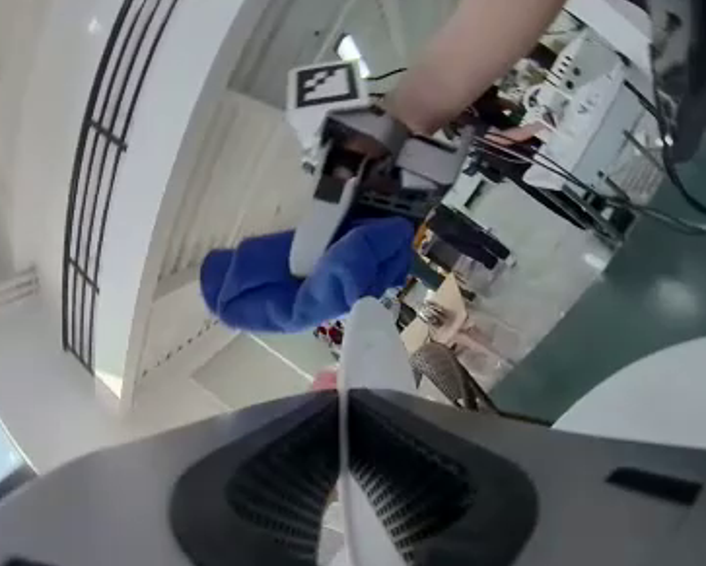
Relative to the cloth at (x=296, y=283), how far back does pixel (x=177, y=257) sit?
Behind the cloth at (x=296, y=283), at a greater camera distance, sits pixel (x=177, y=257), by 2.6 m.
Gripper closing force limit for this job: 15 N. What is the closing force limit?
15 N
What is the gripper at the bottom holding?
Nothing clearly visible
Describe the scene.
A tilted wide-angle view shows an indoor workspace with white walls, a green floor area and cluttered equipment in the background. A bare arm reaches in beside another gripper with a black and white marker on it, which has a bunched blue cloth at its jaws. The camera's own gripper fills the bottom of the view.
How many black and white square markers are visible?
There is one black and white square marker.
